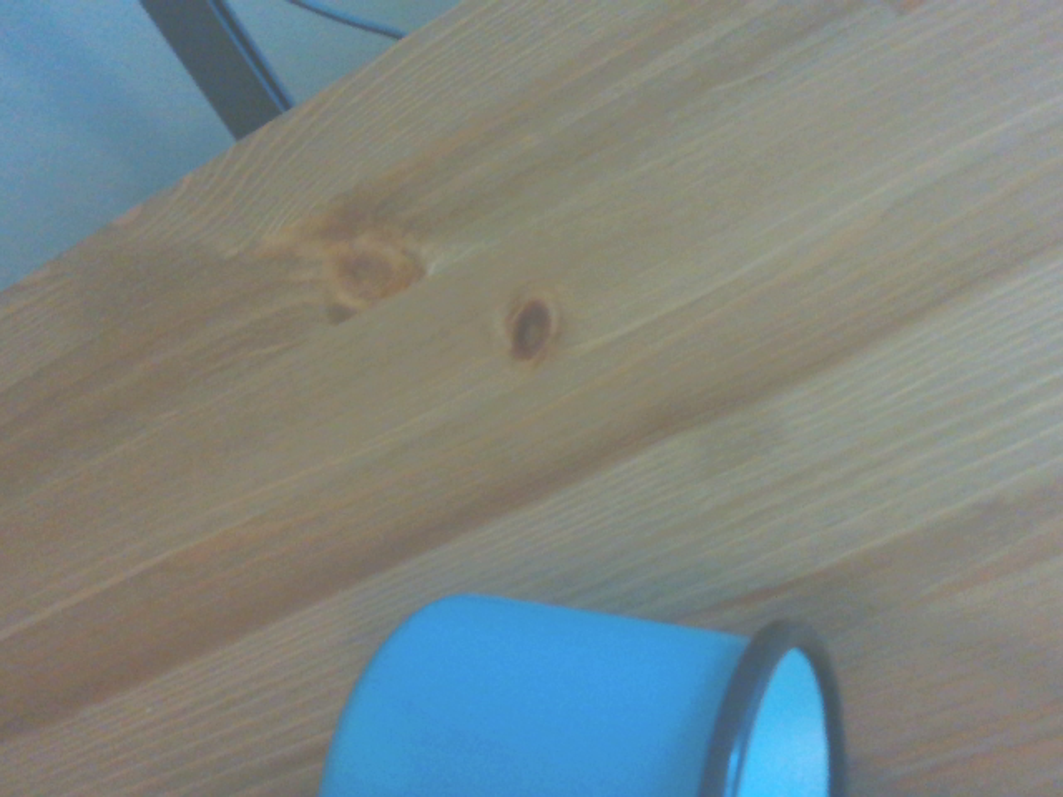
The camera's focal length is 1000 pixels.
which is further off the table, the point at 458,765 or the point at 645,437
the point at 458,765
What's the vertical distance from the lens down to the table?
9.5 inches
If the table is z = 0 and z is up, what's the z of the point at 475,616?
2.3 inches
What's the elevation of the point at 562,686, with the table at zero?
2.7 inches
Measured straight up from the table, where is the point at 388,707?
2.8 inches
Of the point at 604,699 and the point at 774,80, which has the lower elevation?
the point at 774,80
